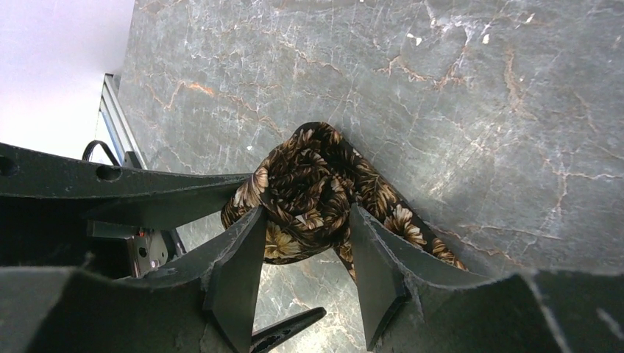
please estimate depth for the fabric at (315, 176)
Answer: 16.2 centimeters
Relative to my fingertips, how far to the side is the fabric at (315, 176)?
Answer: right 0.4 centimeters
